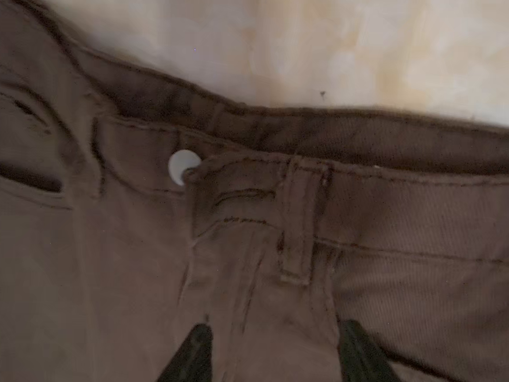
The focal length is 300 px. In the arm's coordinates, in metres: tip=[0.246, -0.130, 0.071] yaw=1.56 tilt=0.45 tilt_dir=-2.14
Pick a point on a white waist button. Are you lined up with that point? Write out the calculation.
White waist button: pixel (184, 167)
Where the gripper would land: (314, 268)
Error right in the picture ≈ -0.065 m
Error up in the picture ≈ 0.043 m
Picture right, in the arm's axes = (cos(yaw), sin(yaw)) = (cos(1.56), sin(1.56)) = (0.011, 1.000)
Picture up, in the arm's axes = (-sin(yaw), cos(yaw)) = (-1.000, 0.011)
Move = error right * picture right + error up * picture up = -0.065 * (0.011, 1.000) + 0.043 * (-1.000, 0.011) = (-0.044, -0.065) m
Target = tip + move = (0.246, -0.130) + (-0.044, -0.065) = (0.202, -0.195) m
Length of the move = sqrt((-0.044)^2 + (-0.065)^2) = 0.078 m
Lined up (within 0.02 m)? 0.078 >= 0.02, so no
